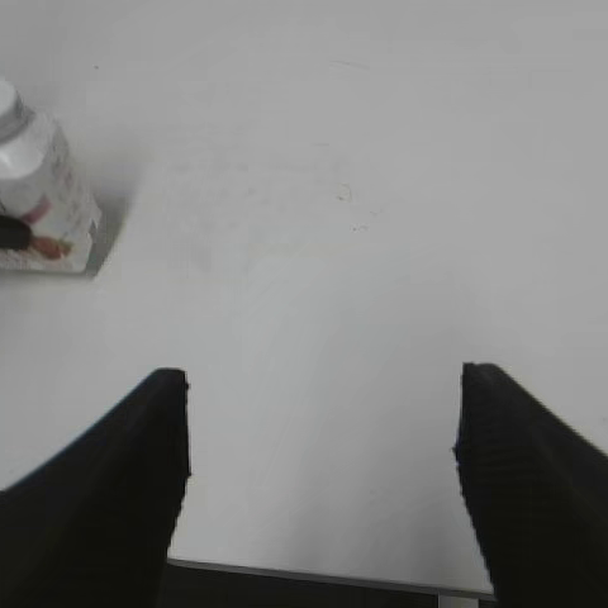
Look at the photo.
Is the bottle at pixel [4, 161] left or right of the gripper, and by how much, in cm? Left 16.5cm
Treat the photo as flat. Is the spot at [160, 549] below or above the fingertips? Below
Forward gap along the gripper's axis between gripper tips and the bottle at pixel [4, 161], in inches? 9.1in
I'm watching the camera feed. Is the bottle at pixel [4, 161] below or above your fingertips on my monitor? Above
